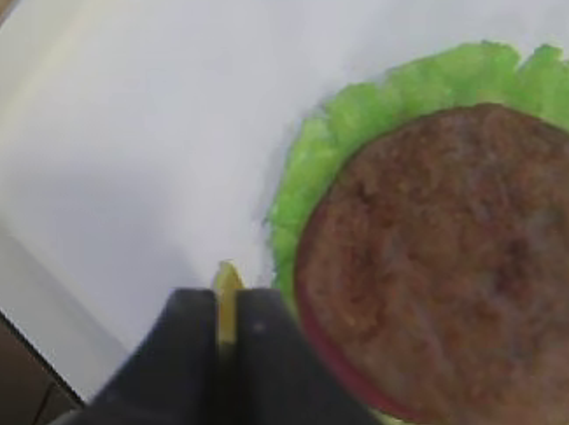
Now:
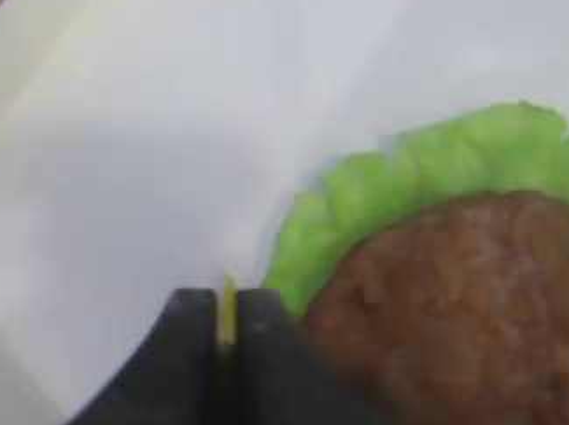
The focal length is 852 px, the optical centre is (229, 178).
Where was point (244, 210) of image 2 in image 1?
[253, 143]
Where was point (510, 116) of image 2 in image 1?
[475, 52]
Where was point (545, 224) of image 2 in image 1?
[505, 126]
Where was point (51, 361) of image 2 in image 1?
[87, 277]
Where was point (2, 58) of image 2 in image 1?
[39, 20]
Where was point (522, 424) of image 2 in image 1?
[489, 279]
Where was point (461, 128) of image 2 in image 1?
[436, 62]
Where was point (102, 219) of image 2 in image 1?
[129, 156]
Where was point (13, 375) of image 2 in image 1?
[53, 290]
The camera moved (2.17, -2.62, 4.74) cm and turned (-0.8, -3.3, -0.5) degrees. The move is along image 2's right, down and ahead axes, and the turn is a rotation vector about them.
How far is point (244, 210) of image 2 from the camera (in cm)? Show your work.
Same point in image 1: (253, 143)
Lens distortion: small
Without the rotation = (253, 143) rotated by (0.8, 3.3, 0.5) degrees = (303, 131)
Disparity in y = 131 - 210 = -79 px
Pixels from centre = 131 - 178 = -47 px
Depth = (focal length * move down - pixels from centre * move ahead) / disparity = (852 * (-2.62) - (-47) * 4.74) / (-79) = (-2232.24 - (-222.78)) / (-79) = -2009.46 / (-79) = 25.4 cm
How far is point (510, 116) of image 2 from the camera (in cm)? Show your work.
Same point in image 1: (475, 52)
Lens distortion: small
Without the rotation = (475, 52) rotated by (0.8, 3.3, 0.5) degrees = (531, 40)
Disparity in y = 40 - 116 = -76 px
Pixels from centre = 40 - 178 = -138 px
Depth = (focal length * move down - pixels from centre * move ahead) / disparity = (852 * (-2.62) - (-138) * 4.74) / (-76) = (-2232.24 - (-654.12)) / (-76) = -1578.12 / (-76) = 20.8 cm
